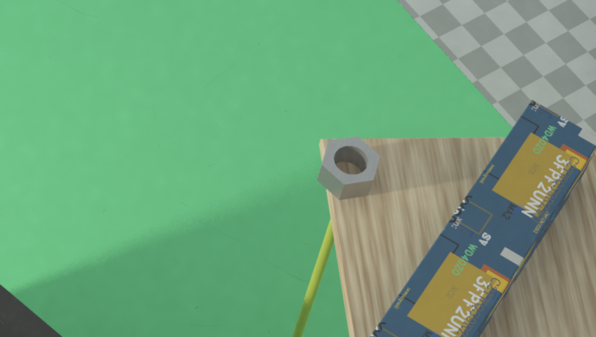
How far is the surface at (415, 42) from where the picture was taken?
approximately 1.62 m

Say the depth of the nut at (351, 155).
approximately 1.19 m

Need depth of the surface at (317, 205) from the camera.
approximately 1.52 m

What distance is the surface at (244, 197) from the camera at?
approximately 1.51 m

Say whether the surface at (191, 44) sits closer to the lens than the surface at (586, 126) does. (Y/N)
Y

From where this photo was taken, how far away is the surface at (426, 333)?
approximately 1.09 m

If you stretched a string from the surface at (415, 42) straight to the surface at (586, 126), how long would it be?
approximately 0.82 m

does the camera sit more than 0.8 m from the surface at (591, 194)
(Y/N)
Y

